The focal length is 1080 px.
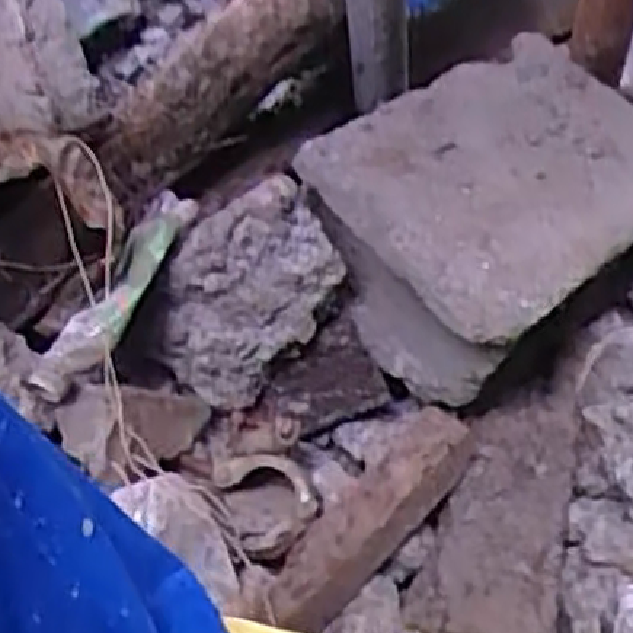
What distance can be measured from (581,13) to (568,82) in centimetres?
5.3

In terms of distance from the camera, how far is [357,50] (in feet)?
2.89

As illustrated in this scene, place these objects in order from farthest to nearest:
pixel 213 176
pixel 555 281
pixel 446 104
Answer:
pixel 213 176 > pixel 446 104 > pixel 555 281

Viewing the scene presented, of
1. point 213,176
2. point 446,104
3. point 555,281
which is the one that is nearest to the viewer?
point 555,281

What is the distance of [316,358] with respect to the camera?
831 millimetres

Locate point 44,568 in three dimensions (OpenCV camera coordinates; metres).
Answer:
(-0.083, 0.077, 0.335)

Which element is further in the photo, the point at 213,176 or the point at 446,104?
the point at 213,176

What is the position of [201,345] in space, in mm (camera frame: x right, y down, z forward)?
(-87, 22, 819)

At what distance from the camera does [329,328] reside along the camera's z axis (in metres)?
0.82

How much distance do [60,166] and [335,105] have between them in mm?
339

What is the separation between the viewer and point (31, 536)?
1.089 feet

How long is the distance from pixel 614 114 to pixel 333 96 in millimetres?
291

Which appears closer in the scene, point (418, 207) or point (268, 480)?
point (418, 207)

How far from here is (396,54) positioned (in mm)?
860

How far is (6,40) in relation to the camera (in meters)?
0.84

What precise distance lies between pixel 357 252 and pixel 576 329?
216 mm

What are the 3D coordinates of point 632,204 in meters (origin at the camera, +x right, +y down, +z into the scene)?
(0.228, -0.081, 0.769)

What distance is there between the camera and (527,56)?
0.87 meters

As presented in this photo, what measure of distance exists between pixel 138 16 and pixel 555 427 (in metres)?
0.53

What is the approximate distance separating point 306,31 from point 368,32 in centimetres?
5.7

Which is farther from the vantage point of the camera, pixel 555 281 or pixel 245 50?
pixel 245 50

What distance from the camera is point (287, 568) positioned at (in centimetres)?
74.4

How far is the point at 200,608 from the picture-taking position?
1.384ft
